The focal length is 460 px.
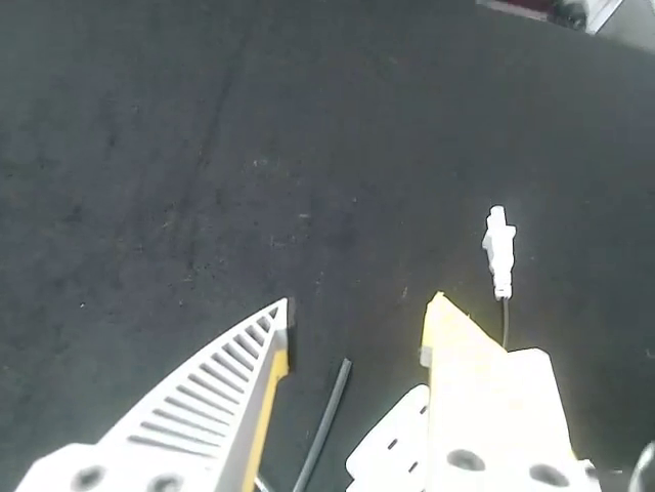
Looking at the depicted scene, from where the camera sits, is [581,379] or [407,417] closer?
[407,417]

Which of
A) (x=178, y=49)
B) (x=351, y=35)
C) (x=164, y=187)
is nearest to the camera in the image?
(x=164, y=187)

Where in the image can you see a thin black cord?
(324, 426)

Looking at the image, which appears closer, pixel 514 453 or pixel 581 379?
pixel 514 453

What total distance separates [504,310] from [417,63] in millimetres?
198

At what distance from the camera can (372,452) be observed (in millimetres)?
213

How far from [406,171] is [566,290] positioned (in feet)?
0.39

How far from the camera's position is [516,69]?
14.55 inches

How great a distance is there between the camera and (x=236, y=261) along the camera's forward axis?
0.25 metres

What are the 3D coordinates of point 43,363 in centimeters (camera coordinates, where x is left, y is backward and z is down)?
(12.3, -21.1, 5.5)

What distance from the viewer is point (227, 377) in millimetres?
98

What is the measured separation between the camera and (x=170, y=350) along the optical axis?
0.22 m

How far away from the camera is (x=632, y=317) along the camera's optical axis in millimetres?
276

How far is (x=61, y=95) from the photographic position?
0.28 meters

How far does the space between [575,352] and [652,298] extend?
72mm

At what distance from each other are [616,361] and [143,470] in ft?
0.89

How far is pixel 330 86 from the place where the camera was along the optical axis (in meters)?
0.33

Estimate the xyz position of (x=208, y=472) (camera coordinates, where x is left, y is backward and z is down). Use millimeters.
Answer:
(17, -74, 36)
